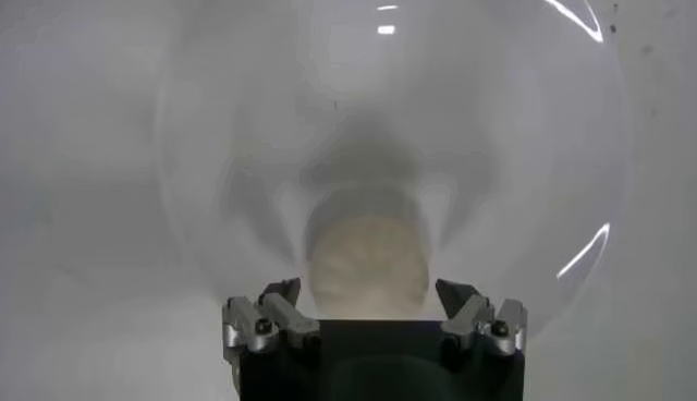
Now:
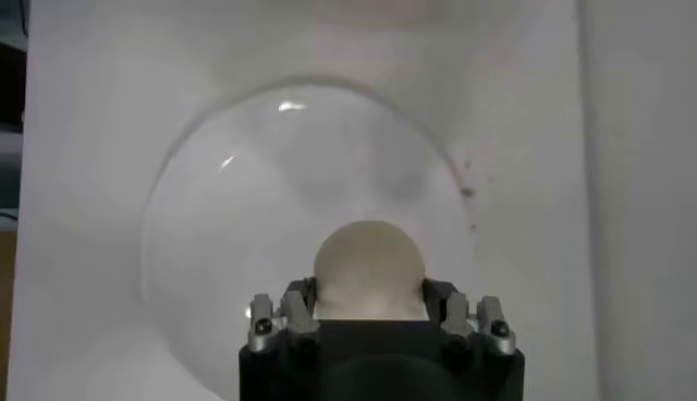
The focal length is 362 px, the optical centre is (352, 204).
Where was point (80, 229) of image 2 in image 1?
[72, 150]
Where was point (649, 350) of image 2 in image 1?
out of view
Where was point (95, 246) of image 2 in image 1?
[93, 173]
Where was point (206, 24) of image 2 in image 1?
out of view
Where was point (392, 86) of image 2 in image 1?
out of view
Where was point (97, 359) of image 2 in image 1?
[105, 316]
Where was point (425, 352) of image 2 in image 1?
on the gripper
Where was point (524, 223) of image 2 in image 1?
[647, 144]
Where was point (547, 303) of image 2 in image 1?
[674, 247]
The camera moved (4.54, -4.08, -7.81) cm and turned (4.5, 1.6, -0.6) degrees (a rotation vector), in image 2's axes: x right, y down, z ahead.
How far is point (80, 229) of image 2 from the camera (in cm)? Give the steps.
Match in image 1: (72, 150)
Lens distortion: small
With the camera's turn undone = (72, 150) rotated by (-4.5, -1.6, 0.6) degrees = (59, 175)
Disparity in y = 175 - 229 = -54 px
Pixels from centre = 175 - 204 = -29 px
Depth = (focal length * move down - pixels from centre * move ahead) / disparity = (362 * (-4.08) - (-29) * (-7.81)) / (-54) = (-1476.96 - 226.49) / (-54) = -1703.45 / (-54) = 31.5 cm
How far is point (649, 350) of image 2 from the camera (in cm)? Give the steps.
Match in image 1: out of view, so can't triangulate
Depth ~ 35.0 cm
